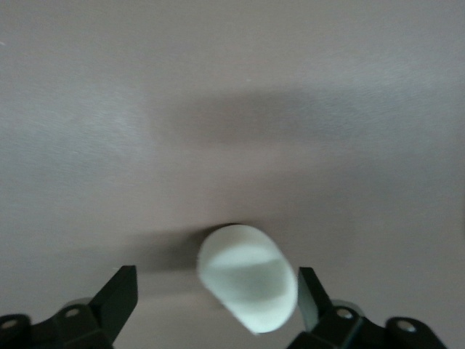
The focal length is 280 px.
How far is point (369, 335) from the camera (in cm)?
10.0
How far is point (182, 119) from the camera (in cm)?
17.1
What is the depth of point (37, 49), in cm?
15.6
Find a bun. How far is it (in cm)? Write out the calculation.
Pixel: (246, 287)
Edges: (209, 235), (290, 316)
Apparent size = sqrt((290 - 209)**2 + (316 - 235)**2) = 115 px
Actual size ~ 6.7 cm
Distance from the camera = focal length * actual size / apparent size = 280 * 6.7 / 115 = 16.3 cm
